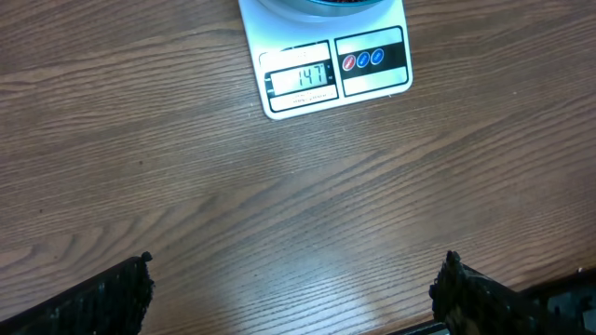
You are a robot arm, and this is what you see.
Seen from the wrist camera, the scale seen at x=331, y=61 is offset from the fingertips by 3.2 centimeters right.
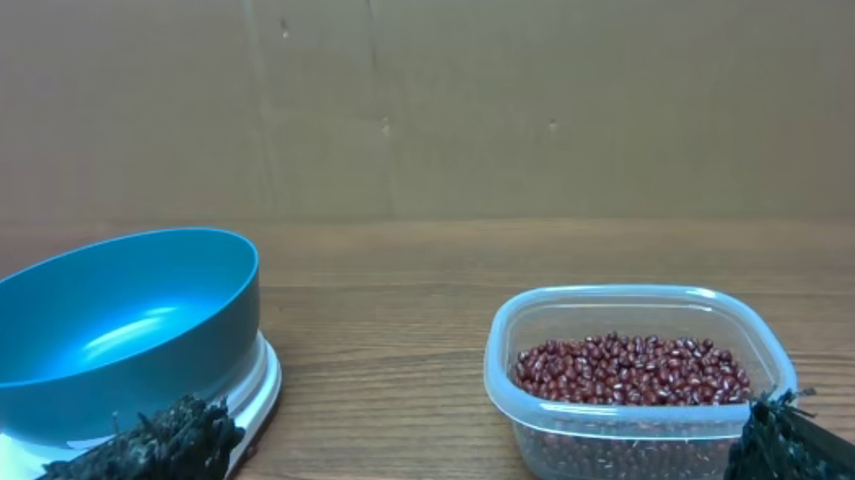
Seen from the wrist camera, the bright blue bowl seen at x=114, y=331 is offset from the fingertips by 26.7 centimeters left.
